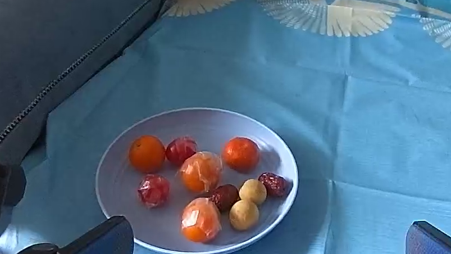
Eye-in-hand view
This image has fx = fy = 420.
Sharing only one half of the picture, right or left, which half would mostly show the plate at <156, 227>?
=> Left.
To move the plate at <156, 227> to the centre of the picture, should it be slid right or left?
=> Right.
True or false: the plastic-wrapped orange fruit at <200, 220> is not smaller than the plate at <156, 227> in real life?
=> False.
